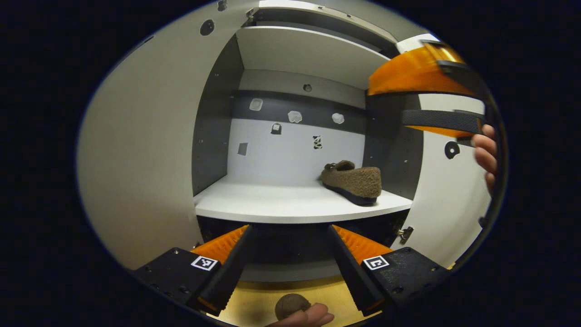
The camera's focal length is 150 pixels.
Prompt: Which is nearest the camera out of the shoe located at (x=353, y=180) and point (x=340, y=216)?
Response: point (x=340, y=216)

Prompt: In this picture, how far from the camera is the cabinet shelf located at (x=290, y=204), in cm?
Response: 24.4 cm

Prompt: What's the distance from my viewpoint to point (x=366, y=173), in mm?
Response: 240 mm

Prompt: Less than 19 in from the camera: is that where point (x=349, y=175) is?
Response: yes

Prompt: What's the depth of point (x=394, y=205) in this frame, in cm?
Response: 24.0 cm

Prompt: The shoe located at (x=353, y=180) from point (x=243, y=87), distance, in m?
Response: 0.450 m

